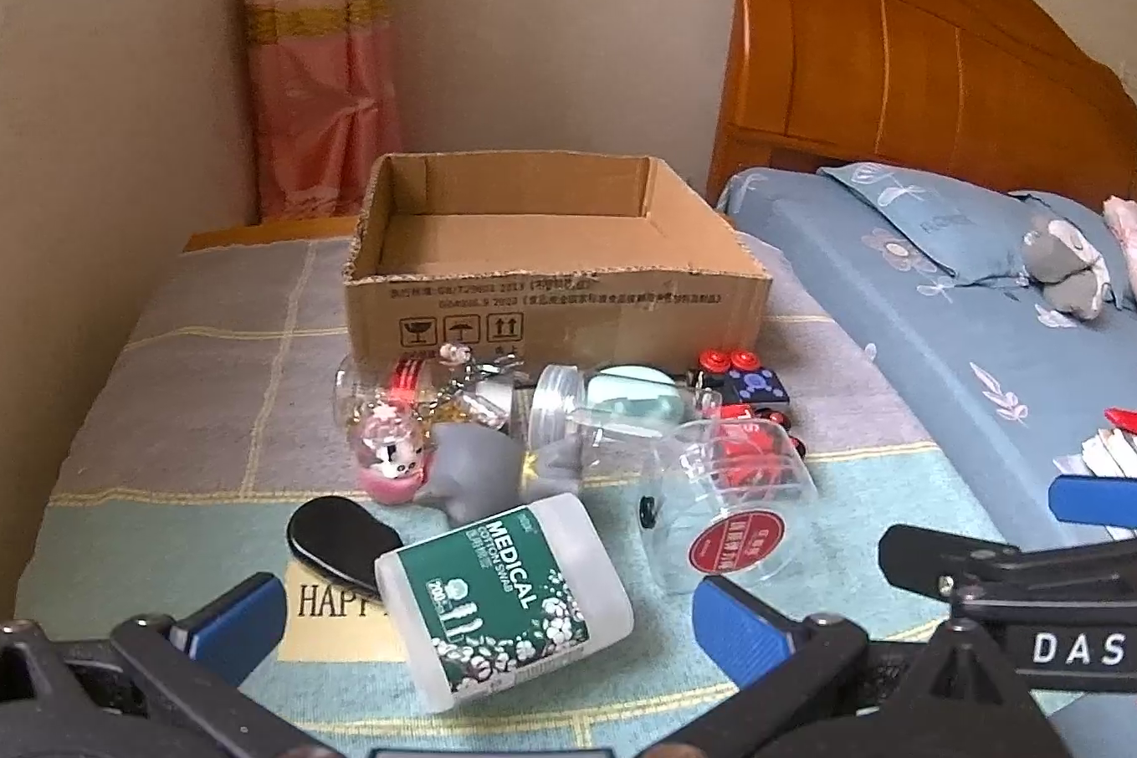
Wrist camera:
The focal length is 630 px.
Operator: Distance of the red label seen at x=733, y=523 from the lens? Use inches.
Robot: 9.4
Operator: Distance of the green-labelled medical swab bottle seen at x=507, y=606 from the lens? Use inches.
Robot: 8.5
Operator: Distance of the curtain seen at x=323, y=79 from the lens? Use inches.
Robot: 32.3
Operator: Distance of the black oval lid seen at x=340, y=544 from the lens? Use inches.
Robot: 10.8
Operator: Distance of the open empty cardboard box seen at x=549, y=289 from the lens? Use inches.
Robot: 13.1
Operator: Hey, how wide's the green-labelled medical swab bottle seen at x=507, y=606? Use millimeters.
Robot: 84
